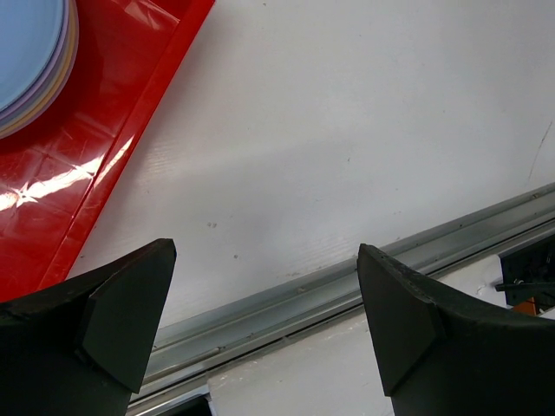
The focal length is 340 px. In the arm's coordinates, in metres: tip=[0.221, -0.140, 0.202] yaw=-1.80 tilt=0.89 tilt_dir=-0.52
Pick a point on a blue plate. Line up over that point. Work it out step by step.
Blue plate: at (29, 22)
Where the gripper would land: (204, 219)
Offset right in the picture ≈ -0.121 m
Offset up in the picture ≈ 0.135 m
Picture right, in the arm's axes = (cos(yaw), sin(yaw)) = (cos(-1.80), sin(-1.80)) = (-0.227, -0.974)
Picture up, in the arm's axes = (-sin(yaw), cos(yaw)) = (0.974, -0.227)
Move = offset right · picture right + offset up · picture up = -0.121 · (-0.227, -0.974) + 0.135 · (0.974, -0.227) = (0.159, 0.087) m
New position = tip + move = (0.221, -0.140) + (0.159, 0.087) = (0.380, -0.053) m
Distance to move = √(0.159² + 0.087²) = 0.181 m
Lined up to begin with (within 0.02 m)? 0.181 ≥ 0.02, so no
